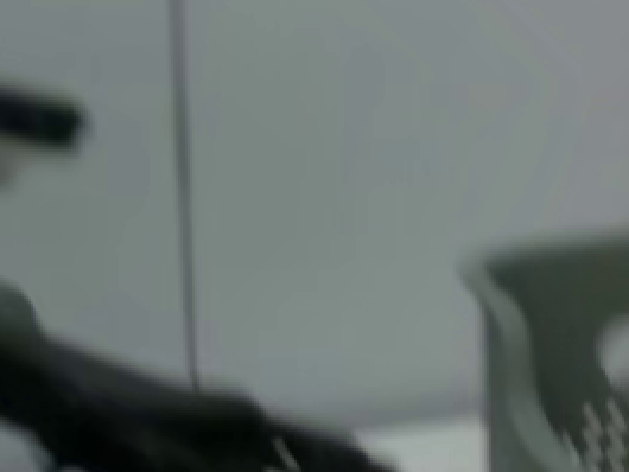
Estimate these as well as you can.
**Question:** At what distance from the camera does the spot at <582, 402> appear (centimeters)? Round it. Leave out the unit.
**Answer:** 58

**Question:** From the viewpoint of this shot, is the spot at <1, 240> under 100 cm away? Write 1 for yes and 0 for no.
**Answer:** 1

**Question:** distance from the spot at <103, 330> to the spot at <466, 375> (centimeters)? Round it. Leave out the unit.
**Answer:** 23

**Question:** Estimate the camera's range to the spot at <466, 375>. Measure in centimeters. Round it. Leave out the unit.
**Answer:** 90

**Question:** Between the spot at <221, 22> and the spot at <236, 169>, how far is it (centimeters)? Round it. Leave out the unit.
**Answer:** 8

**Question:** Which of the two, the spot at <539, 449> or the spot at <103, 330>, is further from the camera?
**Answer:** spot at <103, 330>

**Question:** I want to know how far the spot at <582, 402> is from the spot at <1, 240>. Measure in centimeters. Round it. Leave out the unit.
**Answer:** 35

